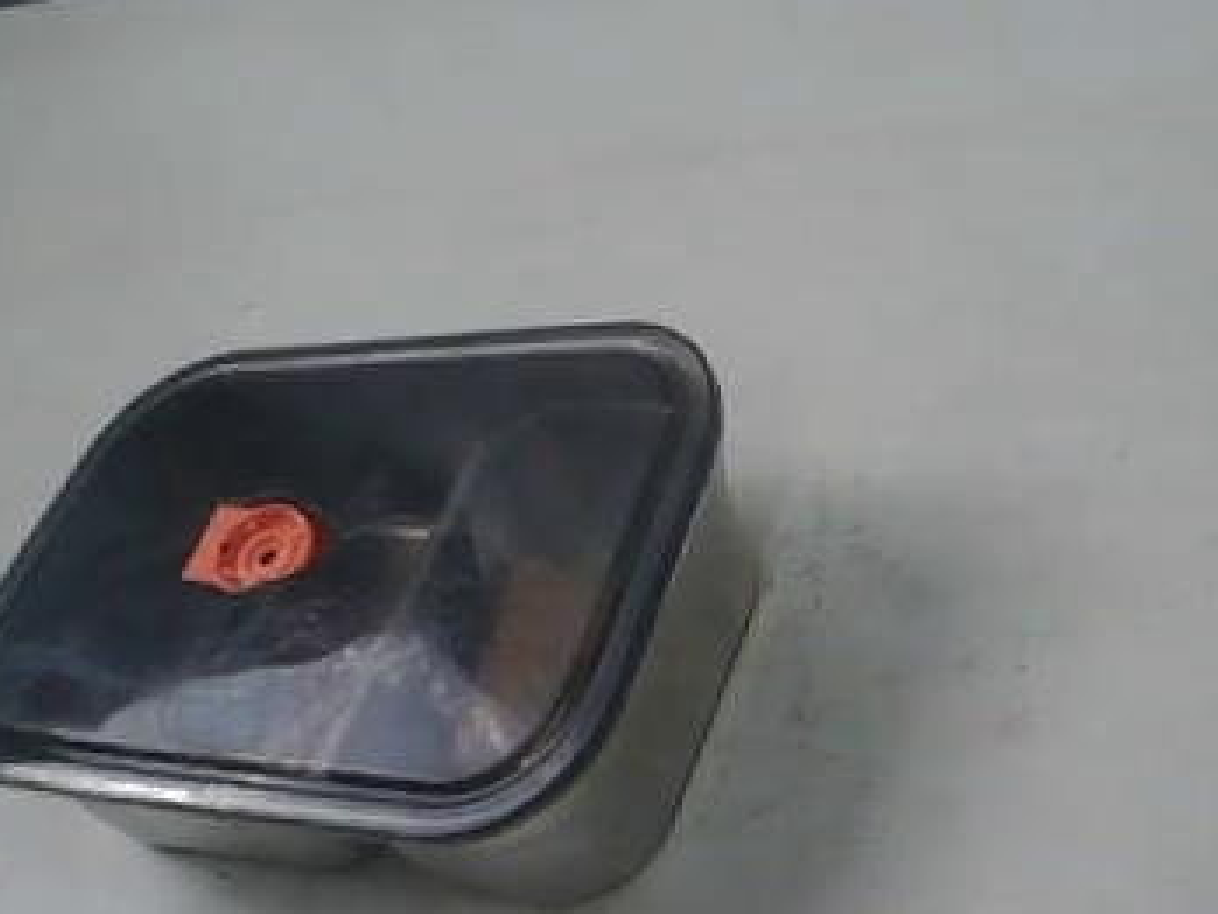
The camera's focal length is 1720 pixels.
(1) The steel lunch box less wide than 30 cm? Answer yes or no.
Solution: yes
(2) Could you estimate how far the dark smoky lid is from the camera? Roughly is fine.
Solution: From where the picture was taken, the dark smoky lid is about 47 cm away.
